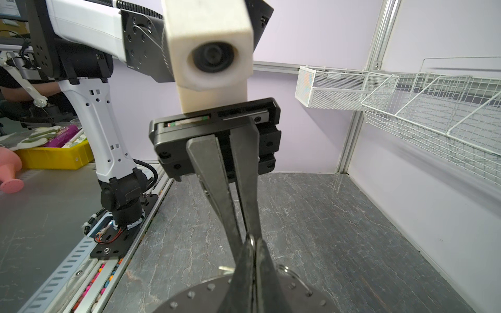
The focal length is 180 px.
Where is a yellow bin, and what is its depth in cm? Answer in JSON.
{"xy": [54, 162], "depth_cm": 65.1}
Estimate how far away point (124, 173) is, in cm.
40.1
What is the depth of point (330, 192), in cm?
64.7
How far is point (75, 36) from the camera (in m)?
0.246
